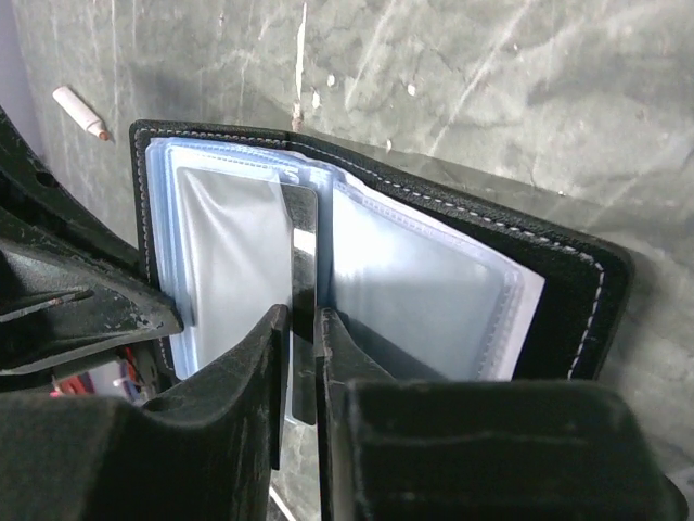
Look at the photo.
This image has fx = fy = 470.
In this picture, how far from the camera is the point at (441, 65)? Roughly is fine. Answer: 100mm
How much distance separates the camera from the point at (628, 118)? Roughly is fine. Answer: 77mm
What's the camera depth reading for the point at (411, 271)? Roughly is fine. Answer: 115mm
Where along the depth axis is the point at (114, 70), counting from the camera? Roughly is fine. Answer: 262mm
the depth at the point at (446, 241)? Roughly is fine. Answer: 105mm
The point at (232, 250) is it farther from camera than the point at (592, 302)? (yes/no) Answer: yes
